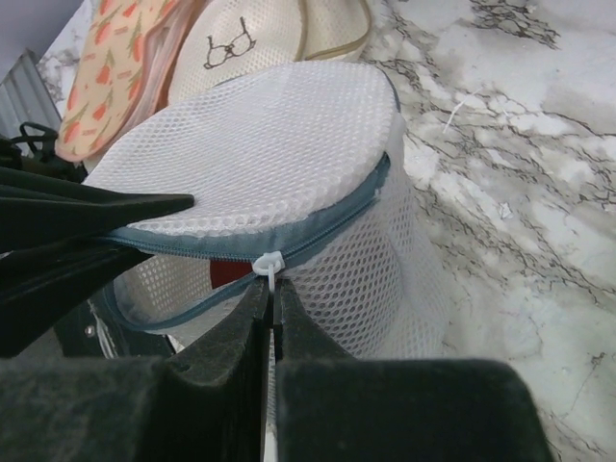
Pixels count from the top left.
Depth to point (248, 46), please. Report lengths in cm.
37.3 centimeters.
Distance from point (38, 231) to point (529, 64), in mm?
309 millimeters.
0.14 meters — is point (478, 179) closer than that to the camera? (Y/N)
N.
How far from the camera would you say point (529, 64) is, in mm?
289 millimeters.
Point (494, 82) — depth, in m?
0.297 meters.
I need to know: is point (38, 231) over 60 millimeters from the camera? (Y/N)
Y.
